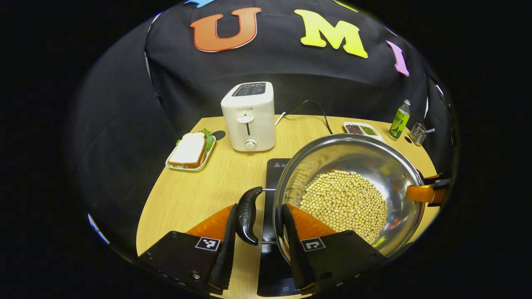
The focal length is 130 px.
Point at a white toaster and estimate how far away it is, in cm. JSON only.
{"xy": [246, 104], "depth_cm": 25.3}
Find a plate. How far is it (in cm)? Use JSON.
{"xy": [168, 165], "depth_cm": 30.8}
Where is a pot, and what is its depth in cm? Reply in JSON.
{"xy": [338, 152], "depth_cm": 19.7}
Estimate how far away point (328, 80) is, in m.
0.430
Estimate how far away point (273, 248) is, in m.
0.148
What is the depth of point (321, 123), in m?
0.452
